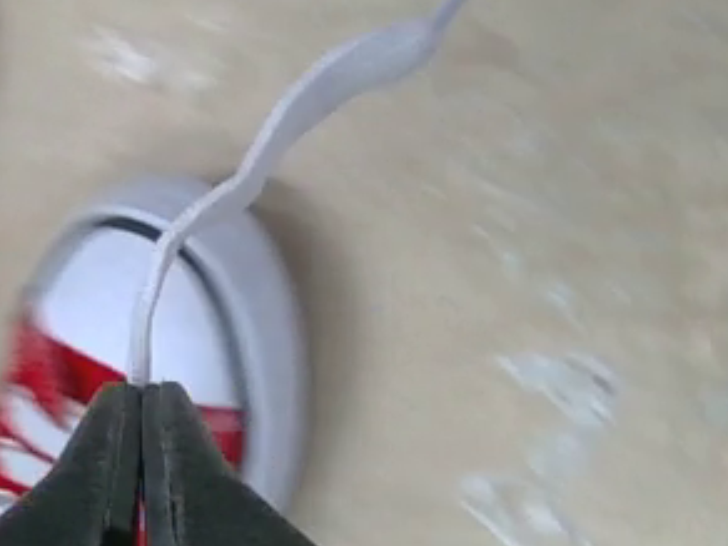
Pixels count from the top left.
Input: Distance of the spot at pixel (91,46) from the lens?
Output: About 0.327 meters from the camera.
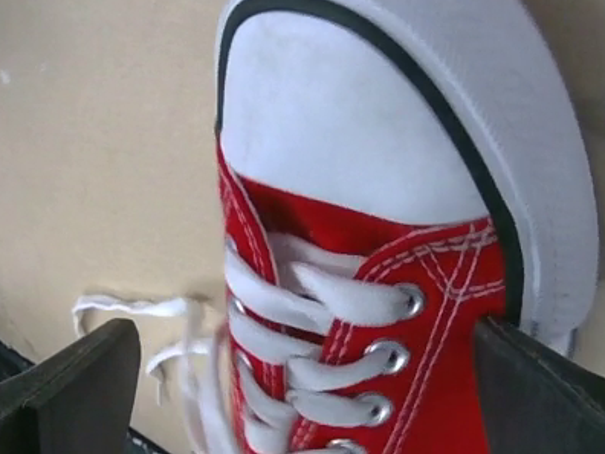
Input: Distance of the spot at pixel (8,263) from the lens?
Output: About 0.426 meters from the camera.
